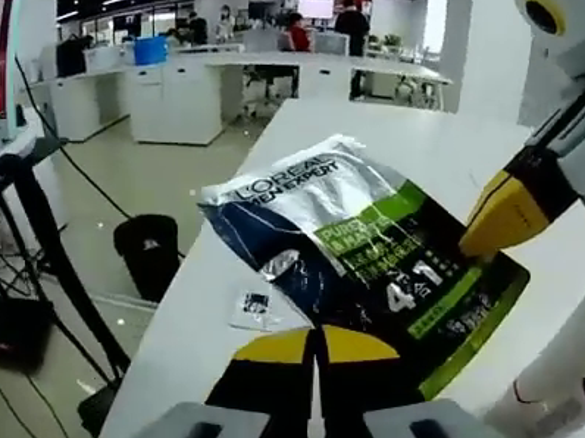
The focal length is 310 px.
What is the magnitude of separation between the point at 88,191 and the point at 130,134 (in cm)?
124.6

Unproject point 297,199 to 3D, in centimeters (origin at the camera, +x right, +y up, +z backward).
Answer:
(0.3, 1.0, -15.8)

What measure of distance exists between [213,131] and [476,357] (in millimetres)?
2721

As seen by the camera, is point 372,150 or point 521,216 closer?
point 521,216

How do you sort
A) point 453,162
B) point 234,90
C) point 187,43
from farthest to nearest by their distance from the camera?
point 187,43 > point 234,90 > point 453,162

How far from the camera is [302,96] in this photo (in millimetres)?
2205

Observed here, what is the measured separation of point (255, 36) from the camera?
350.6 centimetres

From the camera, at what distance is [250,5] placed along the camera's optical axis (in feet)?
14.375

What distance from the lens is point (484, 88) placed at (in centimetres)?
212.7

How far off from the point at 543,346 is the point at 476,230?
22.6 cm

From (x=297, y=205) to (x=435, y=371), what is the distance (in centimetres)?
10.3

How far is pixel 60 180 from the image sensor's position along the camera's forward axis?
6.739 feet

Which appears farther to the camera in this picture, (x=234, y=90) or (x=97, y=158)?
(x=234, y=90)

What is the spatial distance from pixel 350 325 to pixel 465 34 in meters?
2.822

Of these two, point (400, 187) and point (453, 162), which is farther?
point (453, 162)

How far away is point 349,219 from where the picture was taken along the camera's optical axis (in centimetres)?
15.4

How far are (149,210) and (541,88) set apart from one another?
143.76 inches

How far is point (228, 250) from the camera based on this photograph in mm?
363

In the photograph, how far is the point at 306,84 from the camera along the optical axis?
2.156 meters

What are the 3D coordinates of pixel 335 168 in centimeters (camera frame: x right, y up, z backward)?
(2.5, 2.9, -17.5)

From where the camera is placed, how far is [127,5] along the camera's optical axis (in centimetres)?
412.7

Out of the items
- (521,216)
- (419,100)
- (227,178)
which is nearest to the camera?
(521,216)

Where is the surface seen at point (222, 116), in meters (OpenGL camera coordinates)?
(-0.685, 0.971, -2.829)
